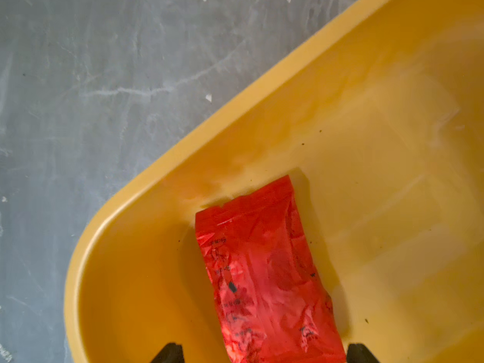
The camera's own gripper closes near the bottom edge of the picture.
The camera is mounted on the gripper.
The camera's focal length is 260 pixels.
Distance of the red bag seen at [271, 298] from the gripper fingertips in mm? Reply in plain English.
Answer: 31 millimeters in a straight line.
